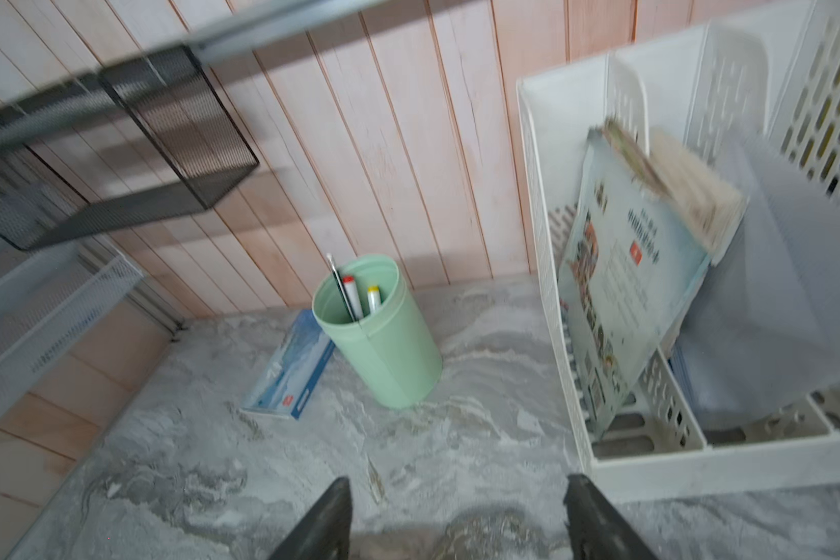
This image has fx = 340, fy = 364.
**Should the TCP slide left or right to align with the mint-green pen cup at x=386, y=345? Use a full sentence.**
Aligning the TCP with the mint-green pen cup at x=386, y=345 requires a shift to the left.

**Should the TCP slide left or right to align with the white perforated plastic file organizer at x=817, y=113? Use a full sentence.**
Aligning the TCP with the white perforated plastic file organizer at x=817, y=113 requires a shift to the right.

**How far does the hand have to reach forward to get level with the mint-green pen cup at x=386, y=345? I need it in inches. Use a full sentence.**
The gripper's remaining advance to be level with the mint-green pen cup at x=386, y=345 is 10.0 in.

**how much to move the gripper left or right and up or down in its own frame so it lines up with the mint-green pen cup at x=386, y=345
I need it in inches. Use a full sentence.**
The sideways and vertical offset from the gripper's axis to the mint-green pen cup at x=386, y=345 is 3.5 in to the left and 4.7 in down.

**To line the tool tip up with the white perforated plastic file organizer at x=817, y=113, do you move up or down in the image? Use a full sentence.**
In the camera picture, the vertical way to aim at the white perforated plastic file organizer at x=817, y=113 is up.

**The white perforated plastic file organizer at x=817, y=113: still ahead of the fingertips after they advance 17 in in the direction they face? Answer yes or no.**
no

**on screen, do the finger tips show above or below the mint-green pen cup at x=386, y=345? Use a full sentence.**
In the image, the finger tips are below the mint-green pen cup at x=386, y=345.

